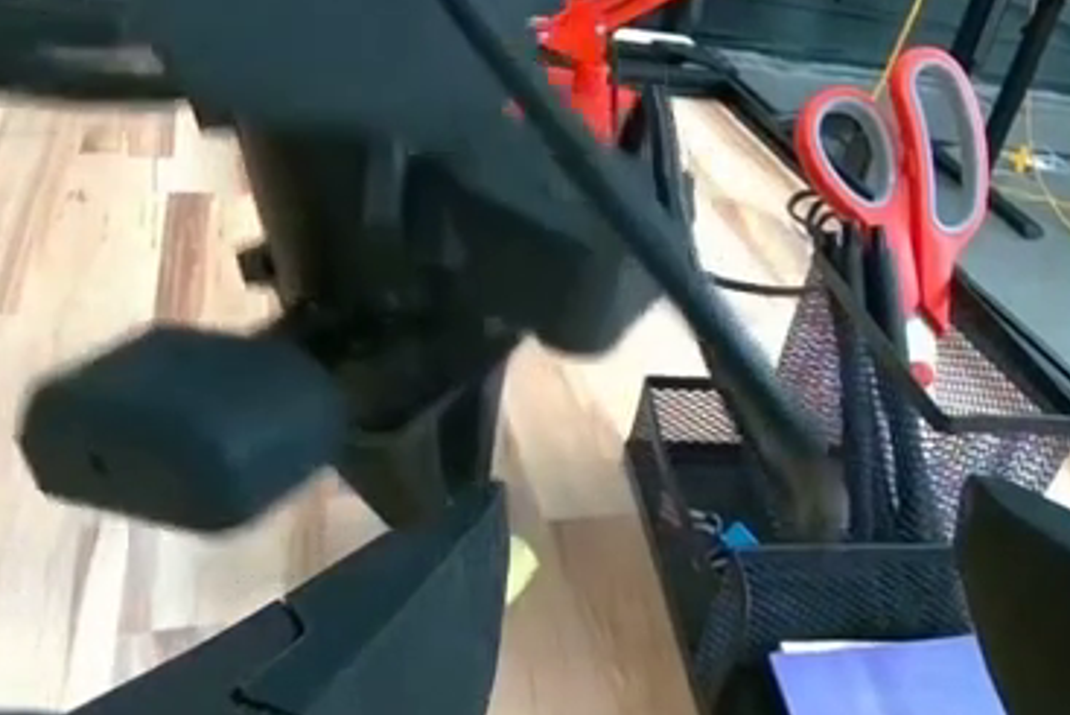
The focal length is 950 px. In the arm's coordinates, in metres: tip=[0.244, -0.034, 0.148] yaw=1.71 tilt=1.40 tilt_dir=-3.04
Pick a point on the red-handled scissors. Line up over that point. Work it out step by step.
Red-handled scissors: pixel (890, 144)
Spot straight below the gripper: below the picture
Gap right in the picture ≈ 0.070 m
Gap up in the picture ≈ 0.223 m
Picture right, in the arm's axes = (cos(yaw), sin(yaw)) = (cos(1.71), sin(1.71)) = (-0.139, 0.990)
Picture up, in the arm's axes = (-sin(yaw), cos(yaw)) = (-0.990, -0.139)
Move = gap right × picture right + gap up × picture up = 0.070 × (-0.139, 0.990) + 0.223 × (-0.990, -0.139) = (-0.230, 0.038) m
New position = tip + move = (0.244, -0.034) + (-0.230, 0.038) = (0.014, 0.004) m
Distance to move = √((-0.230)² + 0.038²) = 0.233 m
Lined up before moving (within 0.02 m)? 0.233 ≥ 0.02, so no
